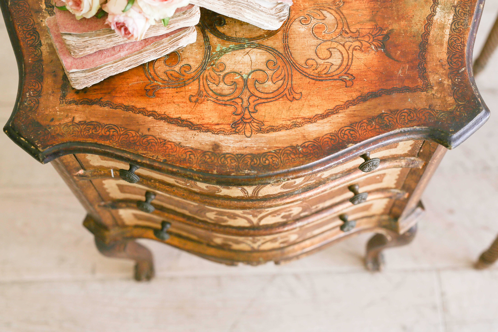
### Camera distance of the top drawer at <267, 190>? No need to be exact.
~0.68 m

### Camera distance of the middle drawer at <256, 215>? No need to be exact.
~0.75 m

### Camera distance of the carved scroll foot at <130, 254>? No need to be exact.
~0.97 m

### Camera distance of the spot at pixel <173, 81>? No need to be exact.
~0.66 m

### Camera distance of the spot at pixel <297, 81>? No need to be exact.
~0.66 m

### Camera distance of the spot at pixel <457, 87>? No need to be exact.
~0.65 m

